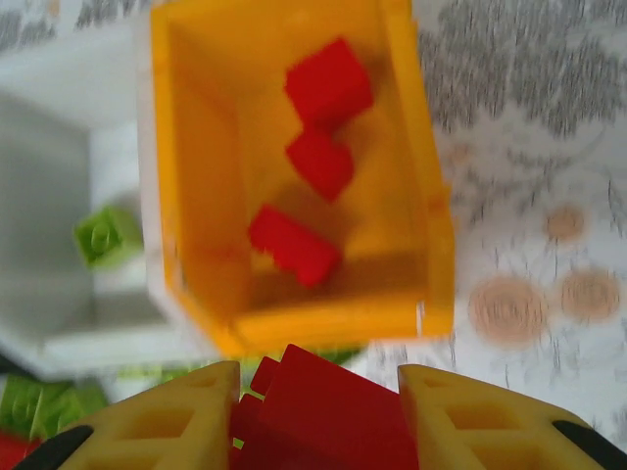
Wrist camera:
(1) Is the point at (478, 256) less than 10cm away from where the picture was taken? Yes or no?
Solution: no
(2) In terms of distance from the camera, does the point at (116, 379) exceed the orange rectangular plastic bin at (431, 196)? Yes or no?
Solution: yes
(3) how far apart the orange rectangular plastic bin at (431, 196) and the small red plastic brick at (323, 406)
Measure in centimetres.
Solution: approx. 9.1cm
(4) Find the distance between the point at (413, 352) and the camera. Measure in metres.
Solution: approx. 0.214m
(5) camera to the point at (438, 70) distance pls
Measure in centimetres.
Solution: approx. 23.0cm
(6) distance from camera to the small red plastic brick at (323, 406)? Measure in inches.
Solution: approx. 3.3in
